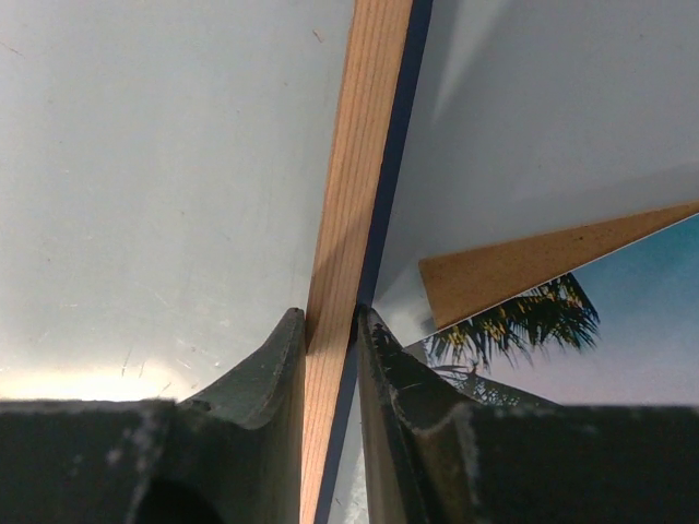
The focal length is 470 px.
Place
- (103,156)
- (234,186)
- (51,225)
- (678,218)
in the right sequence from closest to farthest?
(678,218), (234,186), (103,156), (51,225)

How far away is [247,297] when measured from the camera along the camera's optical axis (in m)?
0.174

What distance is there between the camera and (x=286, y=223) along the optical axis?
15.9cm

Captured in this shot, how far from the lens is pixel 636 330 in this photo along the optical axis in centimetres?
12.3

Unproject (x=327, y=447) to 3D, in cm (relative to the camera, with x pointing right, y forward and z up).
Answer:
(-0.8, 15.6, -6.2)

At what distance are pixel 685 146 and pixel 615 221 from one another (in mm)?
22

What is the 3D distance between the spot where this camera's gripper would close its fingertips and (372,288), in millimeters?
16

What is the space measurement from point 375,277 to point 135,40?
11.9cm

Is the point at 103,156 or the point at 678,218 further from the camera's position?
the point at 103,156

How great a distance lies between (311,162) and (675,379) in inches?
4.62

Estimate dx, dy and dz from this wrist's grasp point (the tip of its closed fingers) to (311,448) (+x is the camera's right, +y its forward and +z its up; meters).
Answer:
(-0.007, 0.005, -0.044)

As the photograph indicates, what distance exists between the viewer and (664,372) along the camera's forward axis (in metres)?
0.123

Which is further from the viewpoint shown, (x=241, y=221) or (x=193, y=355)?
(x=193, y=355)

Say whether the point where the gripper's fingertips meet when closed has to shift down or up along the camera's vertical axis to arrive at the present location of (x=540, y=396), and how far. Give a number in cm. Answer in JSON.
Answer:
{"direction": "down", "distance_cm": 2.1}

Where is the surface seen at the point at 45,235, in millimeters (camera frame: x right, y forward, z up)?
(-140, 211, 12)

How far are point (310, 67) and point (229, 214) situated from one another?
0.058m

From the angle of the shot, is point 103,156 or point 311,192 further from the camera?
point 103,156

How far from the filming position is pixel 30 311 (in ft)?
0.759

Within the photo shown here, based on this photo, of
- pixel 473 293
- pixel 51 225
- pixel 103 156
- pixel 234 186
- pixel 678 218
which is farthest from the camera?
pixel 51 225

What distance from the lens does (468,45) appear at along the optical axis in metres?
0.123

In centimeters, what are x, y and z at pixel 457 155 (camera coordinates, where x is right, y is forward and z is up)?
(3.0, 13.2, 3.0)

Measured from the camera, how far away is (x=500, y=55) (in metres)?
0.121

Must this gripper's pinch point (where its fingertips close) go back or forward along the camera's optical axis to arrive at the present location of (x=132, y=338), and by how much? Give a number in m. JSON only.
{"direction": "forward", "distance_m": 0.057}

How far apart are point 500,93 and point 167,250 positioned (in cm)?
13.2

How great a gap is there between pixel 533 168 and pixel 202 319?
0.433ft

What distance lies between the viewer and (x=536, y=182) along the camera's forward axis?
126 mm

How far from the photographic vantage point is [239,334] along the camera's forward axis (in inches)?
7.10
